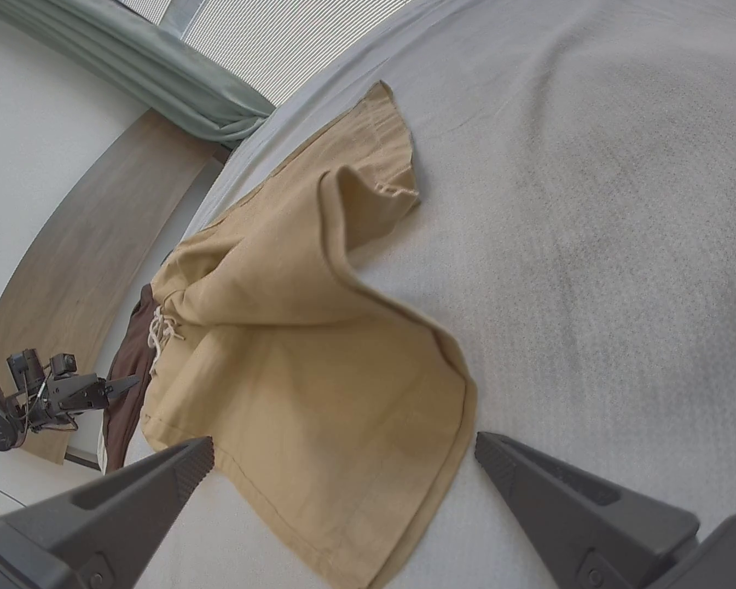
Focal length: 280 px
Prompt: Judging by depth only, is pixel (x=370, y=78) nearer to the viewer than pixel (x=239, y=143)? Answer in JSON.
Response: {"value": true}

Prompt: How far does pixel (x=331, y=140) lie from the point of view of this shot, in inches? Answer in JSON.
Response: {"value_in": 10.6}

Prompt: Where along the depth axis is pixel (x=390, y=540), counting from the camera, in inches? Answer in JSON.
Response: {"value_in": 3.1}

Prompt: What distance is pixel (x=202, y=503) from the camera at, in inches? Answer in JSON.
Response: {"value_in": 6.1}

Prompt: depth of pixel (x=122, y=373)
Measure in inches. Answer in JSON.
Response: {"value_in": 16.3}

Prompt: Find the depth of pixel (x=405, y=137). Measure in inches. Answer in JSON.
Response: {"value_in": 7.0}

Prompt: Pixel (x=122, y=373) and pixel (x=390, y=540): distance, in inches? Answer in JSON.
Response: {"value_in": 23.1}

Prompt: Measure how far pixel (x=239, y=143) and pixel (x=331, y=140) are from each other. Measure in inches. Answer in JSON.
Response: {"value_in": 46.7}

